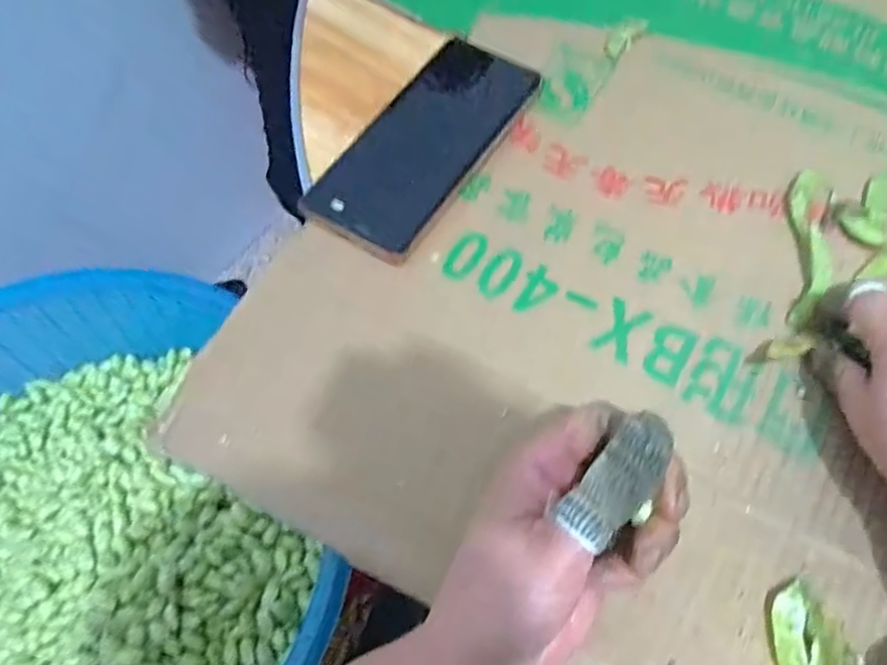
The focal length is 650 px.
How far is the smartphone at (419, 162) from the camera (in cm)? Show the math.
Edge pixels: (492, 54), (344, 236)
True span across the view ≈ 14.7 cm
Span in the image = √((492 − 344)² + (236 − 54)²) = 235 px
Depth = focal length × true span / span in the image = 650 × 14.7 / 235 = 40.7 cm
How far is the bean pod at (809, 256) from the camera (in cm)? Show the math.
Edge pixels: (802, 170), (806, 321)
True span across the view ≈ 8.7 cm
Span in the image = √((806 − 802)² + (321 − 170)²) = 151 px
Depth = focal length × true span / span in the image = 650 × 8.7 / 151 = 37.5 cm
